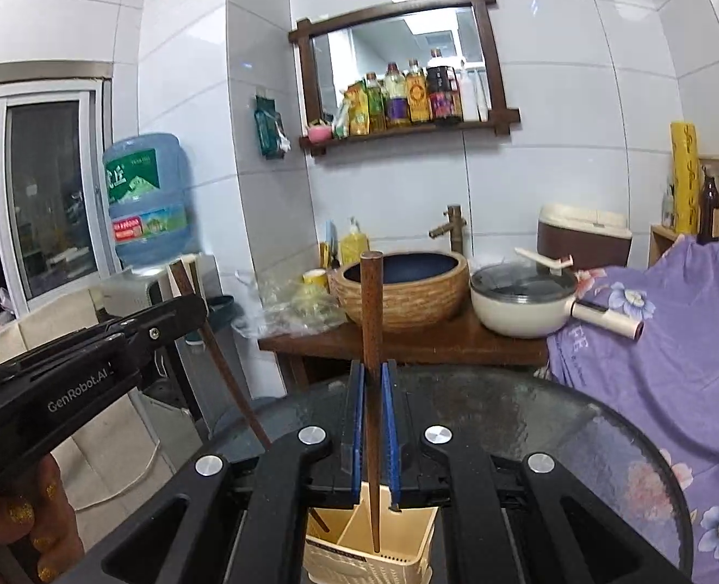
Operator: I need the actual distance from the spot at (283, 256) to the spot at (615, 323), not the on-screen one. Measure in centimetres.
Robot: about 97.8 centimetres
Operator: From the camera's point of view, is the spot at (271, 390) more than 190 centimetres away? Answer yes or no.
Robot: no
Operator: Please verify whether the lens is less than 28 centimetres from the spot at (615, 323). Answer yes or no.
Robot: no
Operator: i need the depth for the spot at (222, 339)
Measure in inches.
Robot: about 40.8 inches
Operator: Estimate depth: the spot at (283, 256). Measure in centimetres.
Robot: about 109.4 centimetres
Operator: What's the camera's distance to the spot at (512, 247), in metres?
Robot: about 1.059 metres
